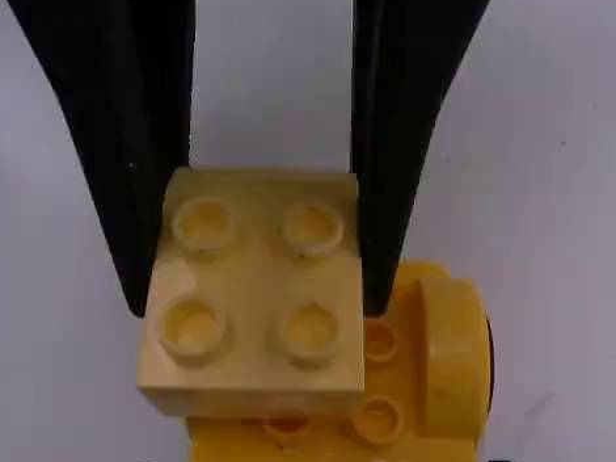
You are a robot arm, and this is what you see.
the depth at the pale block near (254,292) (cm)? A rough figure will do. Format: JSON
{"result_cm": 8}
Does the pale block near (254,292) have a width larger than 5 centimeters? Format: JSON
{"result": false}
